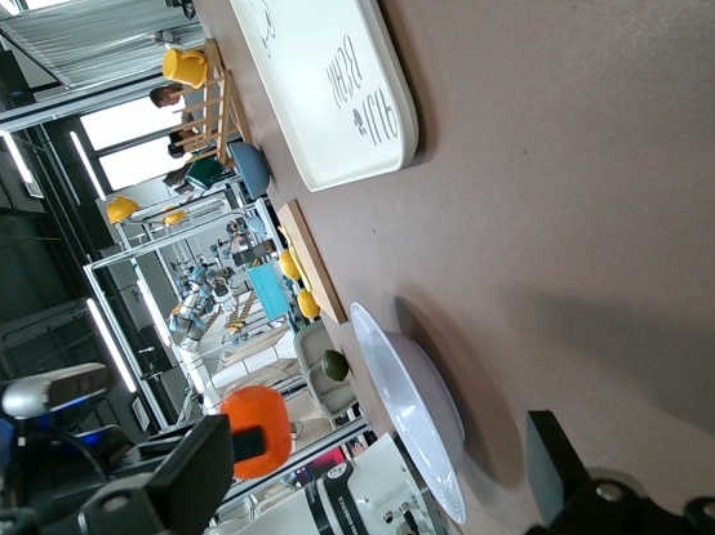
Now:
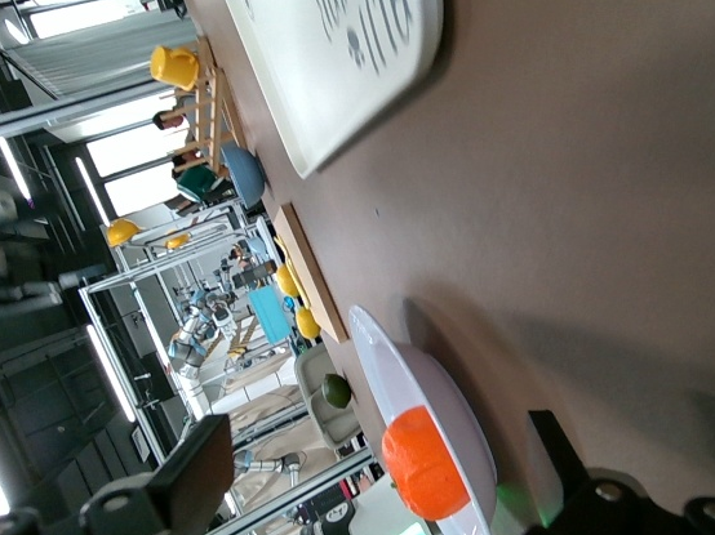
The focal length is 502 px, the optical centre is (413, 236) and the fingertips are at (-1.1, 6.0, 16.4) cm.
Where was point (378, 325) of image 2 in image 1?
[374, 318]
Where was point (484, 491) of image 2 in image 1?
[454, 450]
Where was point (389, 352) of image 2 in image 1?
[382, 341]
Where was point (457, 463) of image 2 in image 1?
[435, 430]
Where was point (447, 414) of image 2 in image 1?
[428, 392]
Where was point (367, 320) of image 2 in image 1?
[365, 314]
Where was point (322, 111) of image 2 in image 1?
[331, 152]
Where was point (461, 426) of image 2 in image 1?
[438, 400]
